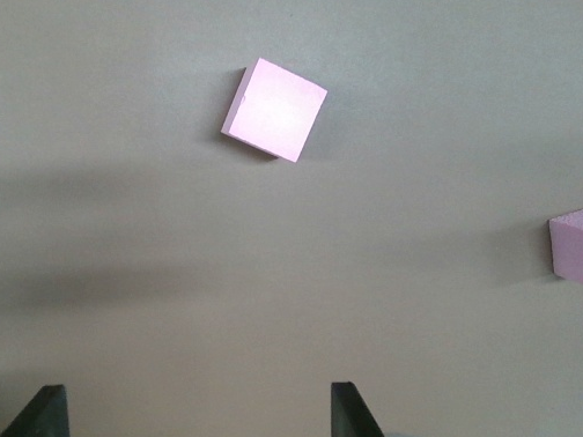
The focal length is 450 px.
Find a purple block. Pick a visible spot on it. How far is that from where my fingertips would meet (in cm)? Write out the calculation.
Where the fingertips would meet: pixel (201, 389), depth ≈ 16.4 cm
Purple block: pixel (573, 230), depth ≈ 42.9 cm
Forward = object depth - fingertip depth = 42.9 - 16.4 = 26.5 cm
Right of the fingertips ≈ 34.3 cm
Down from the fingertips ≈ -5.5 cm
Distance = sqrt(forward^2 + right^2 + down^2) = sqrt(26.5^2 + 34.3^2 + (-5.5)^2) = 43.7 cm
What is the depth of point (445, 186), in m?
0.433
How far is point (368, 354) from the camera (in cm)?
46.4
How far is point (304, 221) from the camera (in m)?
0.424
